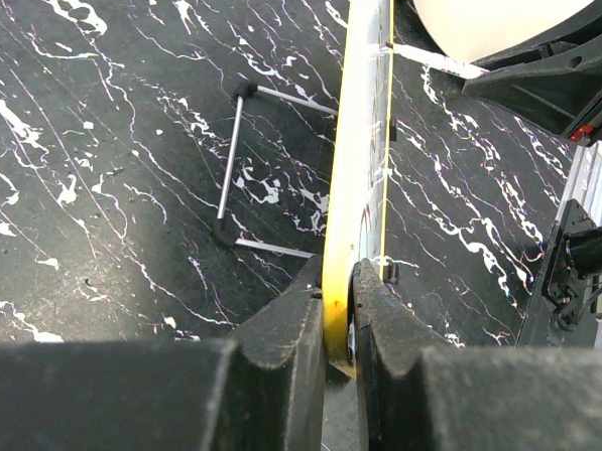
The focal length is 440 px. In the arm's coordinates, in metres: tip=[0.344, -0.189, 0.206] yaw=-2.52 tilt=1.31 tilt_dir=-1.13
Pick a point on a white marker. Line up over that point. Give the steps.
White marker: at (440, 62)
Spot straight below the gripper: (182, 327)
Gap right in the picture ≈ 0.119 m
Gap up in the picture ≈ 0.182 m
Picture right, in the arm's axes = (cos(yaw), sin(yaw)) = (cos(-2.52), sin(-2.52)) = (-0.813, -0.582)
Picture up, in the arm's axes = (-sin(yaw), cos(yaw)) = (0.582, -0.813)
Move = gap right * picture right + gap up * picture up = 0.119 * (-0.813, -0.582) + 0.182 * (0.582, -0.813) = (0.009, -0.217) m
Target = tip + move = (0.344, -0.189) + (0.009, -0.217) = (0.353, -0.406) m
Distance to move = sqrt(0.009^2 + (-0.217)^2) = 0.217 m
Lined up to begin with (within 0.02 m)? 0.217 >= 0.02, so no
